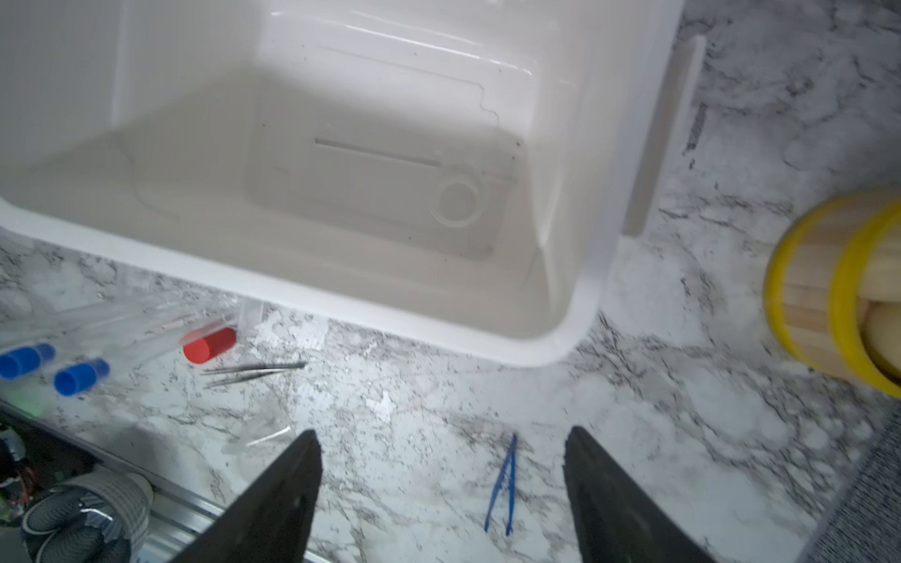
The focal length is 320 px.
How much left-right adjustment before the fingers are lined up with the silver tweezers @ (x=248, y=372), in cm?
20.4 cm left.
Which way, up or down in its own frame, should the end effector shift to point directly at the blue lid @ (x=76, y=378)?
Down.
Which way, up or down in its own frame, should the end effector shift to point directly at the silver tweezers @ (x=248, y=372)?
Down.
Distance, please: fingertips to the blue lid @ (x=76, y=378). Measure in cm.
22.0 cm.
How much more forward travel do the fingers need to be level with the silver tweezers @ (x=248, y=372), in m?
0.203 m.
